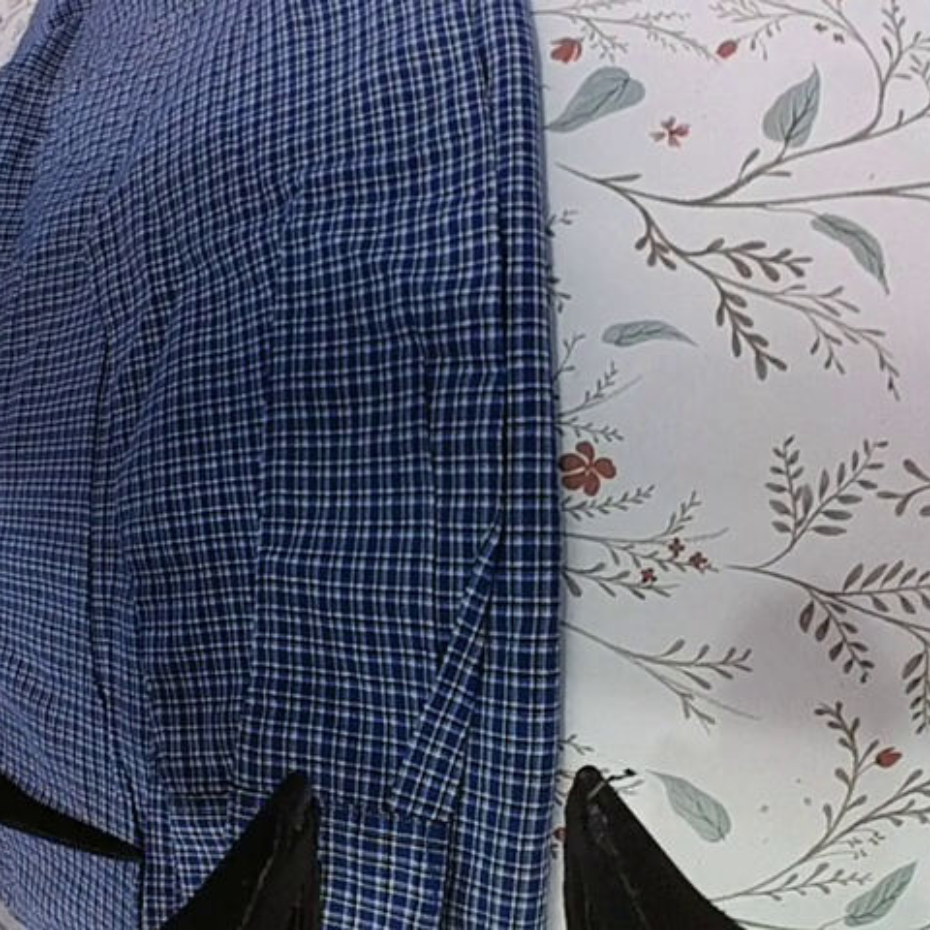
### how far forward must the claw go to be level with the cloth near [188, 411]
Looks like 142mm.

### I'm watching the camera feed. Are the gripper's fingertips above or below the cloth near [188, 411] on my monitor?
In the camera image, the gripper's fingertips are below the cloth near [188, 411].

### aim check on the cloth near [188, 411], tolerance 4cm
nope

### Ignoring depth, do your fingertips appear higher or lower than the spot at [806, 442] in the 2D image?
In the 2D image, the fingertips appear lower than the spot at [806, 442].

